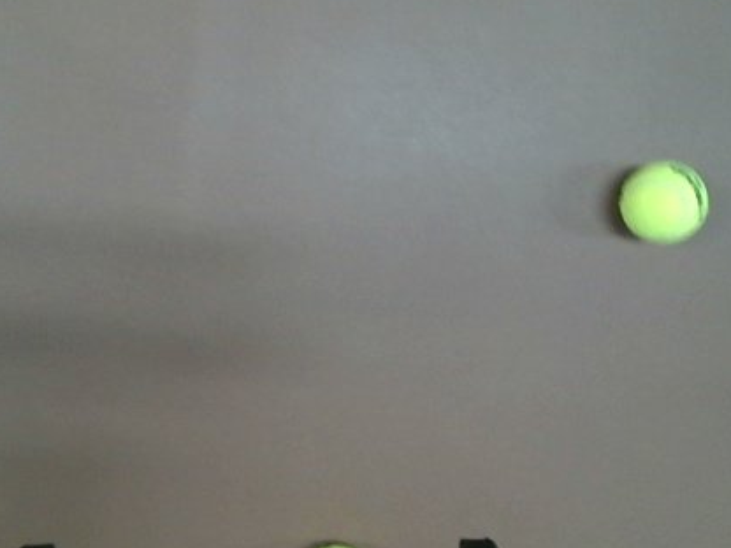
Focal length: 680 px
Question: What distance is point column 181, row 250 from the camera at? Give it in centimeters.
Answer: 60.4 centimeters

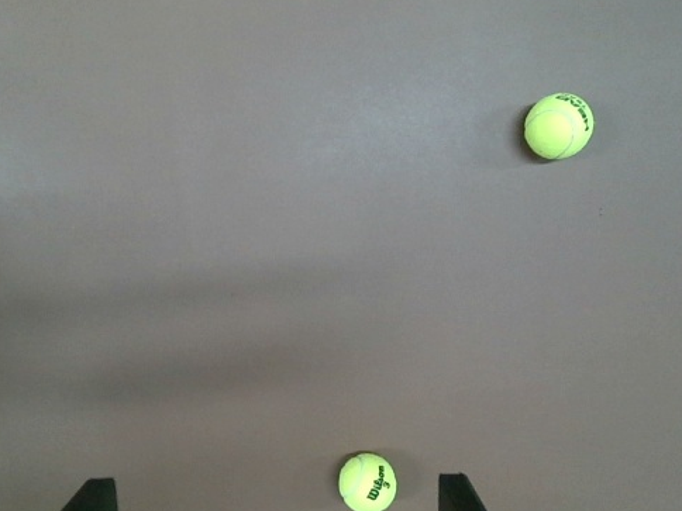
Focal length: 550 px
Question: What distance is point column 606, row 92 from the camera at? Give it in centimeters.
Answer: 62.0 centimeters

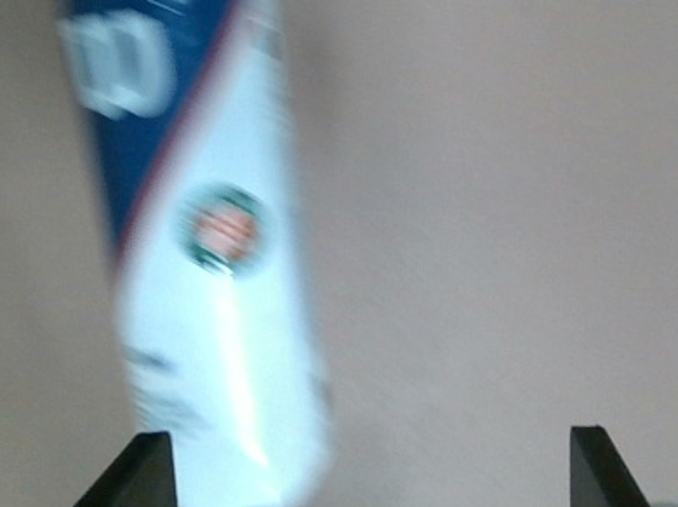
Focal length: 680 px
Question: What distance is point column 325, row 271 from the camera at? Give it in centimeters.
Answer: 32.4 centimeters

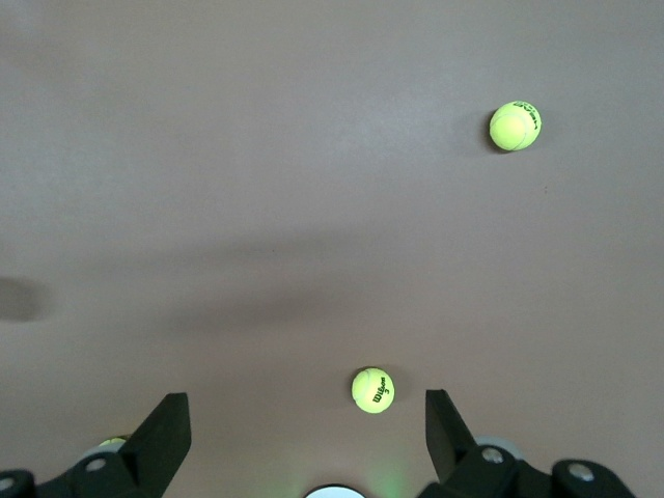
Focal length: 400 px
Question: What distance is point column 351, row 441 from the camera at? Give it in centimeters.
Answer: 70.4 centimeters

